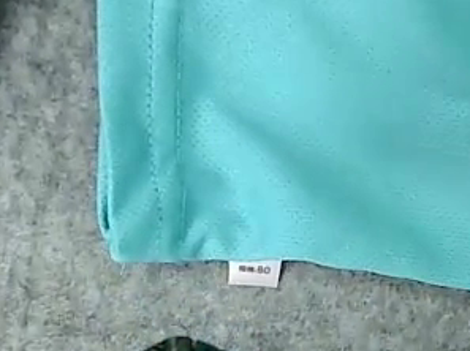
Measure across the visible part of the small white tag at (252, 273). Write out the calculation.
Physical span ~ 1.5 cm
Edge pixels: (228, 273), (280, 273)
Apparent span = 280 - 228 = 52 px
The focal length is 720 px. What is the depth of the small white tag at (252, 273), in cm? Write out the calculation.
Depth = focal length * physical span / apparent span = 720 * 1.5 / 52 = 20.8 cm
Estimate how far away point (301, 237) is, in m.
0.195
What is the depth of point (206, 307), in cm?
20.4
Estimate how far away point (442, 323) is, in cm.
20.5
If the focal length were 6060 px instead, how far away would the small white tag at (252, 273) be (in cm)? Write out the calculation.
Depth = focal length * physical span / apparent span = 6060 * 1.5 / 52 = 174.8 cm
